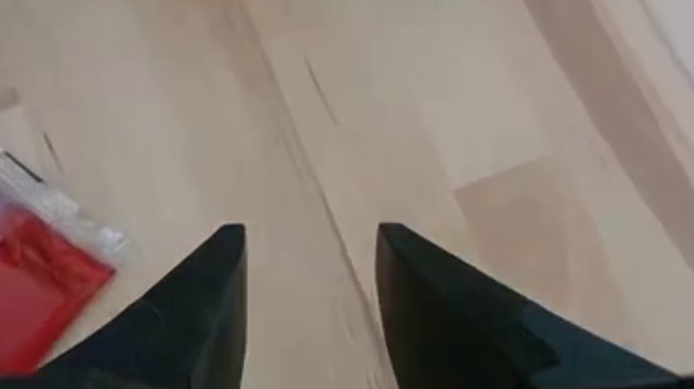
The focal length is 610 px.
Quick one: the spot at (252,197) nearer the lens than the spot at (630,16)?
Yes
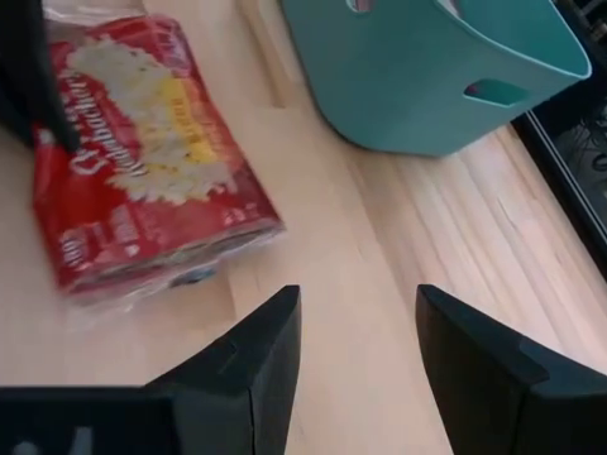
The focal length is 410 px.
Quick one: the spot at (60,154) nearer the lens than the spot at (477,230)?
Yes
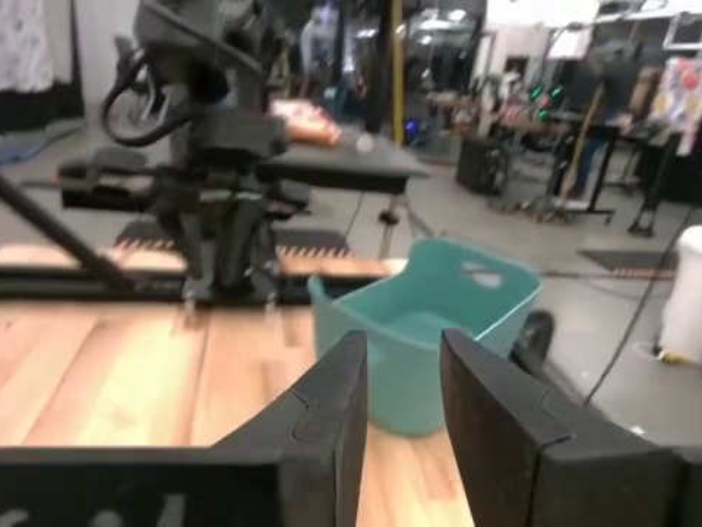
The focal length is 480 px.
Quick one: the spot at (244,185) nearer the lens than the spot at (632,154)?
Yes
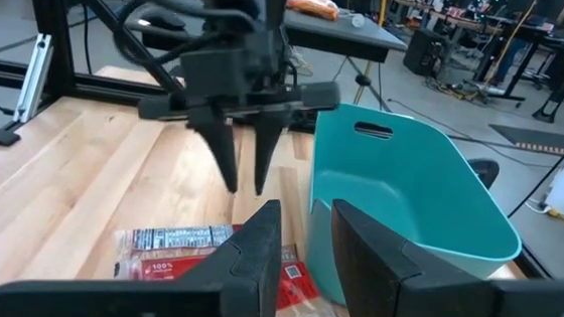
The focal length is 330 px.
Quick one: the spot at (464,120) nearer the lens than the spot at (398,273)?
No
